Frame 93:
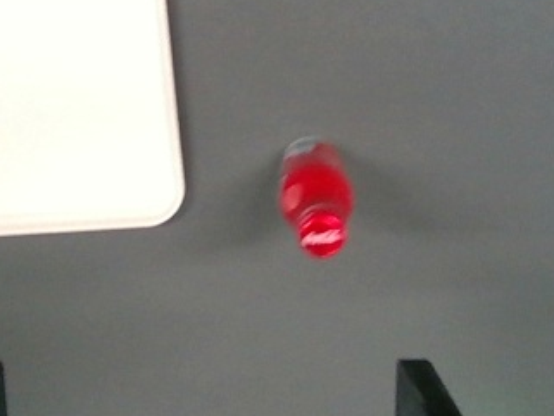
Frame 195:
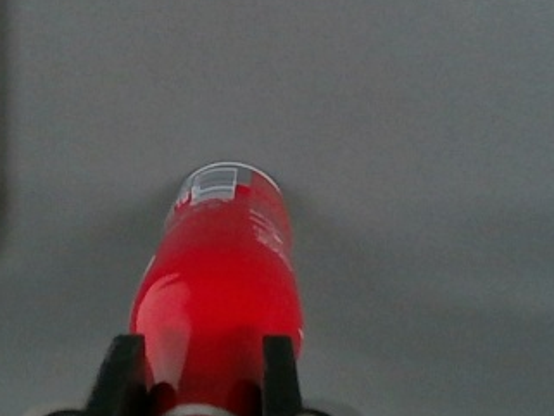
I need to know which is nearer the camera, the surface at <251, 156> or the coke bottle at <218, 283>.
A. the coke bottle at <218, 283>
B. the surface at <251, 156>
A
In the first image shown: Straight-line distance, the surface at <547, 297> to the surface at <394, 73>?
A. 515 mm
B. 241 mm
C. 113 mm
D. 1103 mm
B
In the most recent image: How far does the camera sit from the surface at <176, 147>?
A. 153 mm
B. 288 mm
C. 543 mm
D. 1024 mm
B
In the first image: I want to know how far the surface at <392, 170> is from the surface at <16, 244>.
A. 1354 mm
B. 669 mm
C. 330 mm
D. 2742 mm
C
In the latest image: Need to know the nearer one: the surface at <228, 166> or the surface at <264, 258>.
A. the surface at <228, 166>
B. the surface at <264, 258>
B
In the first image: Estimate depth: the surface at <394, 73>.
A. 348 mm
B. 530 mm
B
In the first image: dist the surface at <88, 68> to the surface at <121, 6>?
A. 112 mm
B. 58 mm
B
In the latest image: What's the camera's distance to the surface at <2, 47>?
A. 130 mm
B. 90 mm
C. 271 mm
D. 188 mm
C
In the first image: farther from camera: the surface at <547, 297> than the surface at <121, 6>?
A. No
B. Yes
B
